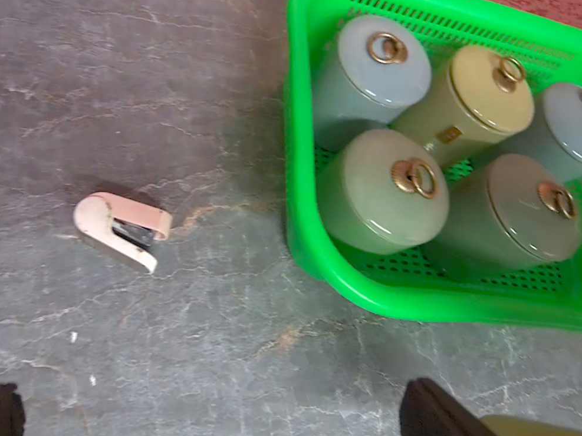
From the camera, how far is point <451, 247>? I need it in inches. 14.3 in.
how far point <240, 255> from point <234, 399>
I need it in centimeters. 9.6 cm.
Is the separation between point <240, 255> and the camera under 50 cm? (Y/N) Y.
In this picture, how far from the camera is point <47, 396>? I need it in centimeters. 23.8 cm.
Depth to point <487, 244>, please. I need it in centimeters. 33.8 cm.
